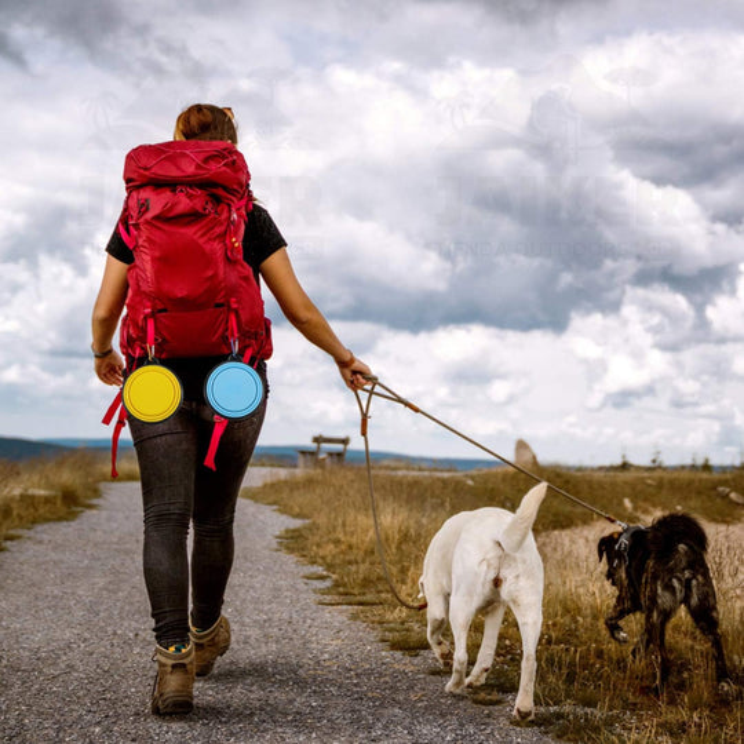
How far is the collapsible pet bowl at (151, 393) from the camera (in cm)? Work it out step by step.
Edge pixels: (121, 393), (182, 393)
Actual size ≈ 25.2 cm
Size in pixels = 182 - 121 = 61 px
Focal length ≈ 790 px
Depth = focal length * actual size / size in pixels = 790 * 25.2 / 61 = 326.4 cm
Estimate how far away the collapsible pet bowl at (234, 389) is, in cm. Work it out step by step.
Edge pixels: (205, 389), (264, 389)
Actual size ≈ 25.2 cm
Size in pixels = 264 - 205 = 59 px
Depth = focal length * actual size / size in pixels = 790 * 25.2 / 59 = 337.4 cm
